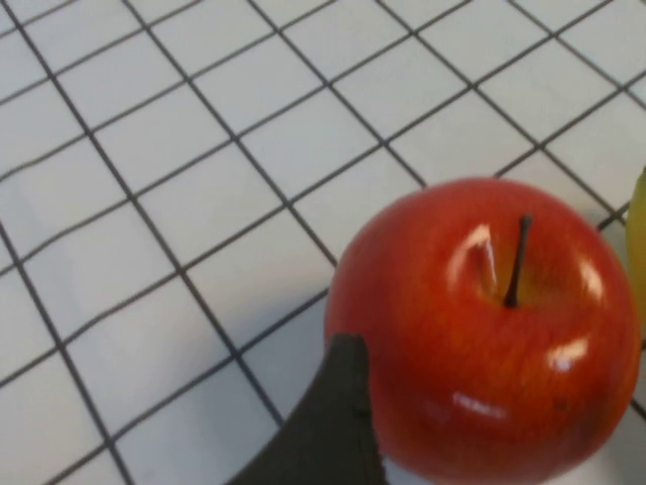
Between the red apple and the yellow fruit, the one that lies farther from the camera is the yellow fruit.
